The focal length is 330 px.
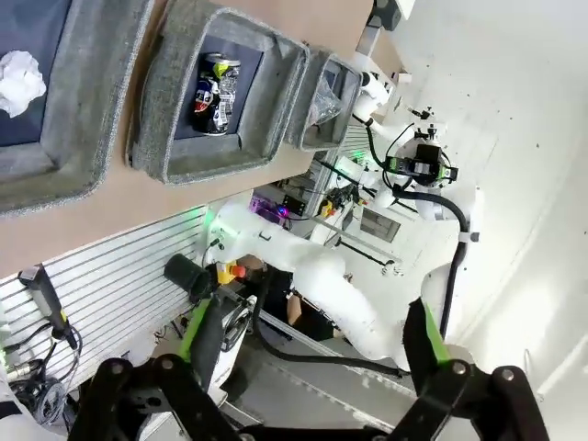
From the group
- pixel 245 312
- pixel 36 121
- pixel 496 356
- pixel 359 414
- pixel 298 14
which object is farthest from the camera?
pixel 359 414

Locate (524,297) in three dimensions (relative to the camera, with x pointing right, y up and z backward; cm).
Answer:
(206.2, -65.9, -252.4)

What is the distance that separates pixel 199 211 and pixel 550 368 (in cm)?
258.0

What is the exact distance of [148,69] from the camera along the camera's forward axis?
0.314 meters

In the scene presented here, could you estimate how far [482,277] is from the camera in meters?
3.106

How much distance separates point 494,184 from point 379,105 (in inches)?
84.74

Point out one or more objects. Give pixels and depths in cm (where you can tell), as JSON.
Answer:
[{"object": "dark can", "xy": [212, 84], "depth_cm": 41.8}, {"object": "paper", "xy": [18, 79]}]

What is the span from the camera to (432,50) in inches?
112.63

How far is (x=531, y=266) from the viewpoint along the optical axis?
2611mm

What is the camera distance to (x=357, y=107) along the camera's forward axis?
144.5cm

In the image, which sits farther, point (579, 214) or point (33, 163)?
point (579, 214)

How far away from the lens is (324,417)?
2.683 meters

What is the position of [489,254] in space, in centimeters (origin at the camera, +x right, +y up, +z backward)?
(195.1, -29.6, -303.8)

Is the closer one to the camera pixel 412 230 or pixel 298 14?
pixel 298 14

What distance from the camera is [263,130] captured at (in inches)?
23.20

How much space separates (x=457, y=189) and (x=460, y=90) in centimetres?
270.7

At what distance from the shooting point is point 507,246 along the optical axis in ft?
9.646

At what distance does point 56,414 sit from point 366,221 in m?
2.792
